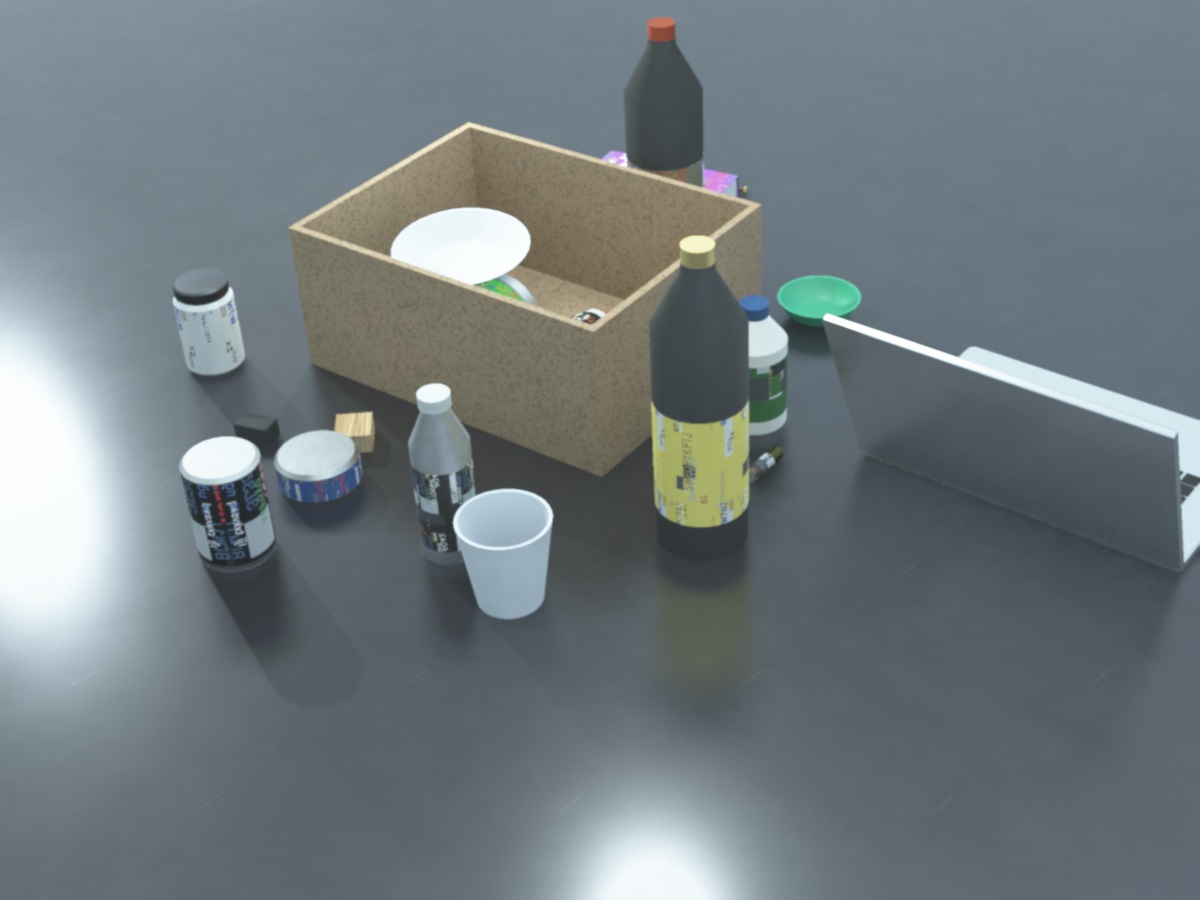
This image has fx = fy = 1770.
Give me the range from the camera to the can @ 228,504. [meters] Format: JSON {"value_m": 1.62}
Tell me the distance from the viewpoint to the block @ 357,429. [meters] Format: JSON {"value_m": 1.82}
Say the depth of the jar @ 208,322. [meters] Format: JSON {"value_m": 1.91}
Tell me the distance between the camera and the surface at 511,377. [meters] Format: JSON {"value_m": 1.78}
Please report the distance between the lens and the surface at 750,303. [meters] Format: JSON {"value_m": 1.76}
